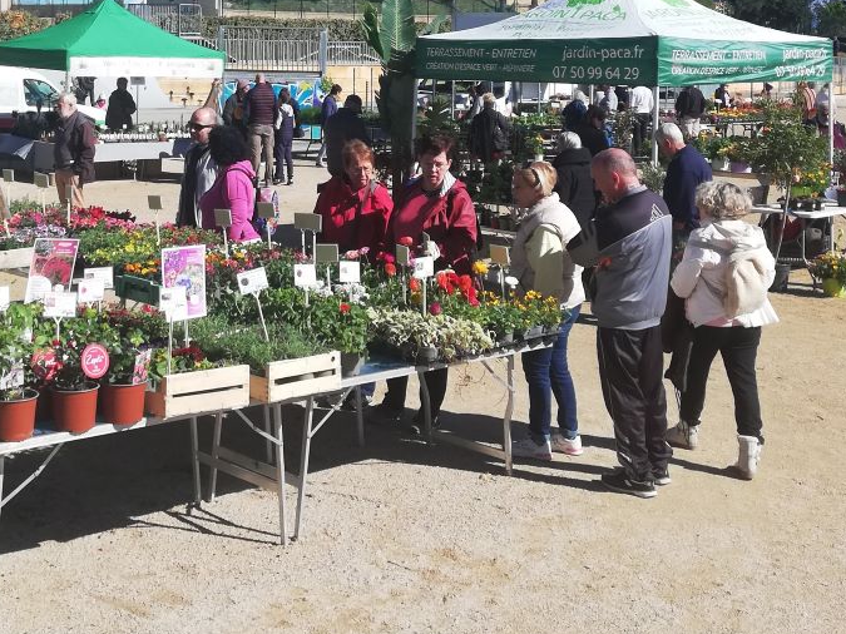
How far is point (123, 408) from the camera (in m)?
4.625
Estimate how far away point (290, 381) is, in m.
5.109
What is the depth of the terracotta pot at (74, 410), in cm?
447.3
